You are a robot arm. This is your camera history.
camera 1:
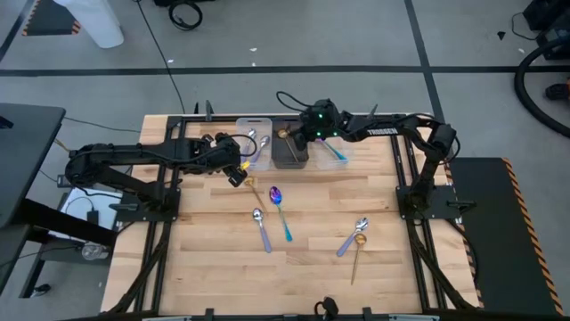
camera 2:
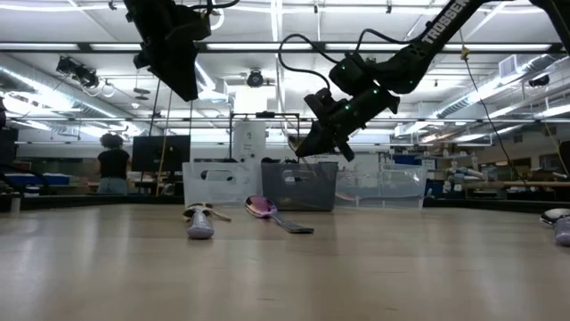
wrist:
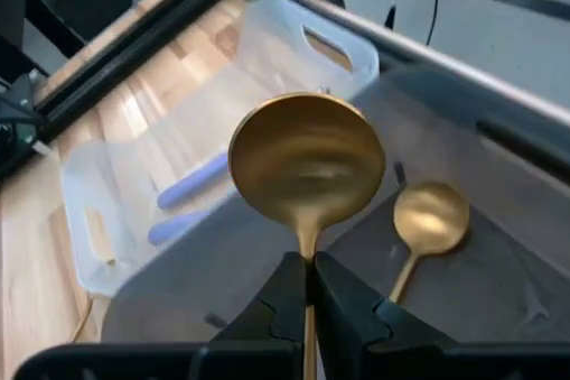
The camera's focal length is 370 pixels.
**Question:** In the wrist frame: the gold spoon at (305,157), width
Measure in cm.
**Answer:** 3.9cm

